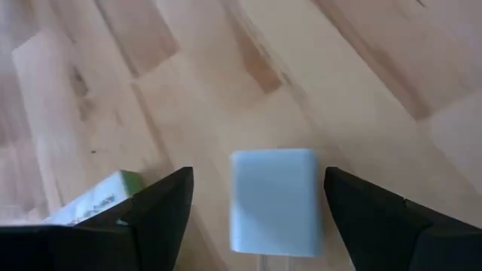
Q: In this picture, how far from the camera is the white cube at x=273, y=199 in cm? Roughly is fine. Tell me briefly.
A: Somewhere near 10 centimetres.
